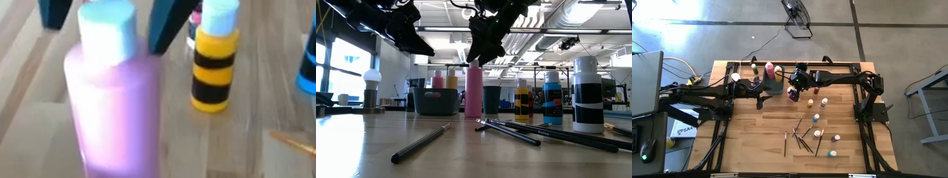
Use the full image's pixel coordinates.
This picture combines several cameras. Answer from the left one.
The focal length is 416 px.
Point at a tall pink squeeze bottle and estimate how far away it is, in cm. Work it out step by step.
Position in the image: (118, 138)
Edges: (75, 123), (158, 107)
Apparent span = √((158 − 75)² + (123 − 107)²) = 85 px
Real span ≈ 4.5 cm
Depth = focal length × real span / apparent span = 416 × 4.5 / 85 = 22.0 cm
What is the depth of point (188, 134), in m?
0.353
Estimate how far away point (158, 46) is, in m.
0.179
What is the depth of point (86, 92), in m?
0.202
